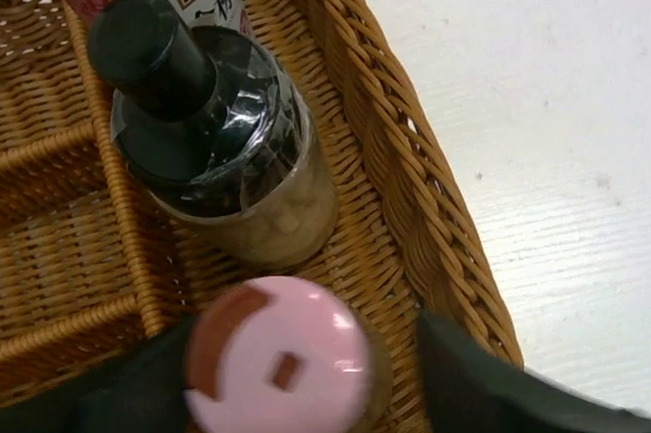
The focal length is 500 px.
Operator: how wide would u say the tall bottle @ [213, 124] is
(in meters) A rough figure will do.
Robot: Close to 0.05 metres.
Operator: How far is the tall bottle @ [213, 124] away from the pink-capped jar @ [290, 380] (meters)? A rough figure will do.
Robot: Estimated: 0.07 metres.
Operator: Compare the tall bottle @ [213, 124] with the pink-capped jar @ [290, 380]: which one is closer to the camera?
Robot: That would be the pink-capped jar.
